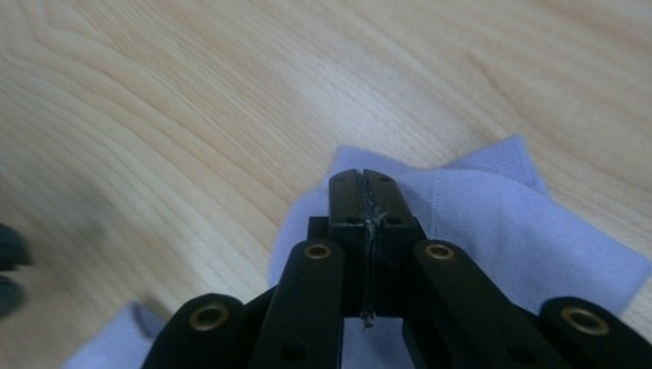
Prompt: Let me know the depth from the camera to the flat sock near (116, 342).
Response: about 11.6 cm

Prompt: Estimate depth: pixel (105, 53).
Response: about 16.8 cm

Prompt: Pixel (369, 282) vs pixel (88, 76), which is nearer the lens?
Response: pixel (369, 282)

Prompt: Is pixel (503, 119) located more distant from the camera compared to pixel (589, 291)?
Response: yes

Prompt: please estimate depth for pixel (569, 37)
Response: about 14.0 cm

